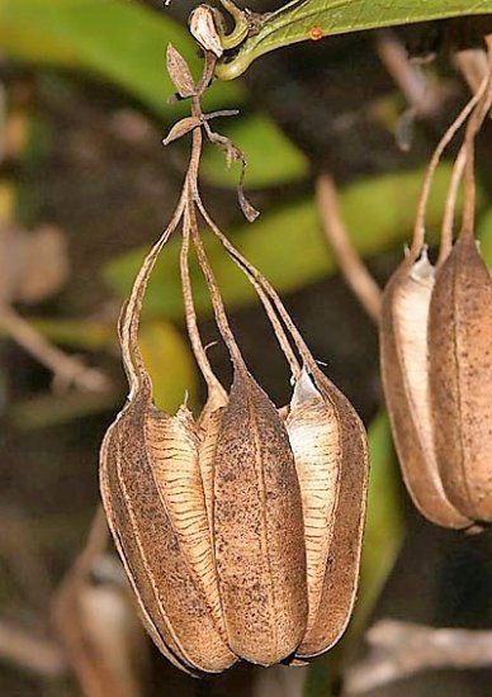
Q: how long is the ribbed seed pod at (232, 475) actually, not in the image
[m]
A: ~0.080 metres.
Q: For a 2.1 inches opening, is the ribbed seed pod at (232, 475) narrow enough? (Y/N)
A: Y.
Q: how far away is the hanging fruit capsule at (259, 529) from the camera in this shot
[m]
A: ~0.273 metres.
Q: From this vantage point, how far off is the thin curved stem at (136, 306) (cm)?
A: ~28.8 centimetres.
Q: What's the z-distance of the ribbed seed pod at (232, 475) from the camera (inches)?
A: ~10.8 inches.
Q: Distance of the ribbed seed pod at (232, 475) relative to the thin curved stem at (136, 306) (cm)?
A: ~2.8 centimetres.
